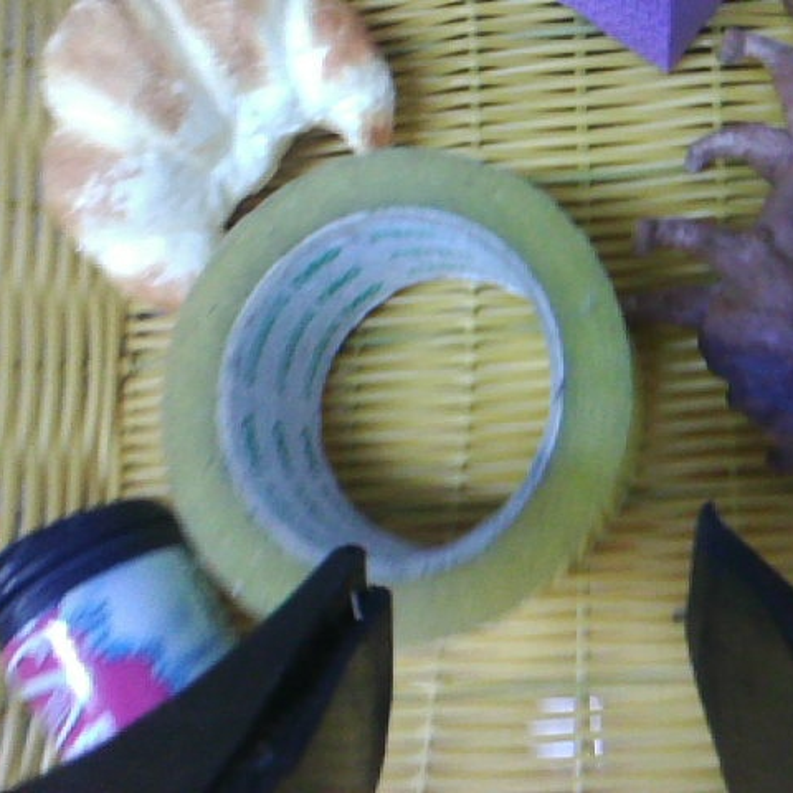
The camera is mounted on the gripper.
Query: What's the move from fingertips to the yellow wicker basket at 569,694, per gripper axis? Give it in cm.
Result: Right 1.0 cm, down 8.5 cm, forward 7.7 cm.
Query: Shift the hand to face the purple cube at 658,28: how much over and up or down? Give it in cm.
Result: Right 3.2 cm, up 8.1 cm.
Query: How much up or down, in end-effector terms, separates the jaws' aim from the tape at 367,227? Give it in cm.
Result: Up 3.6 cm.
Query: With 30 cm more along my pointing direction, would I still be short of the purple cube at 658,28?
Result: No.
Query: Relative to the hand, does the tape at 367,227 fall on the left or right?
Result: Left.
Query: Tell me how much farther the gripper must advance to line up with the tape at 367,227. Give it in cm.
Result: About 9.6 cm.
